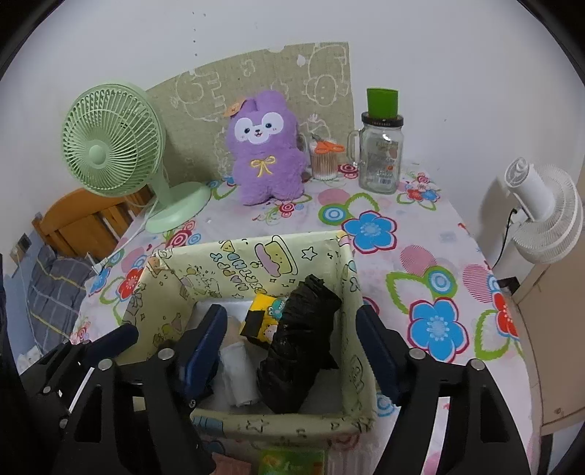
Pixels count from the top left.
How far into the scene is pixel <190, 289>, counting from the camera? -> 9.4in.
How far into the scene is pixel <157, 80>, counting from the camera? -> 12.8in.
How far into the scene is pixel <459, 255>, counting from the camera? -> 10.0in.
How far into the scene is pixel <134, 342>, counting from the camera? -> 5.5in.
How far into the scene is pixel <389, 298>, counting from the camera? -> 9.3in.
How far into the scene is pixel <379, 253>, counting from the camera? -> 11.1in.
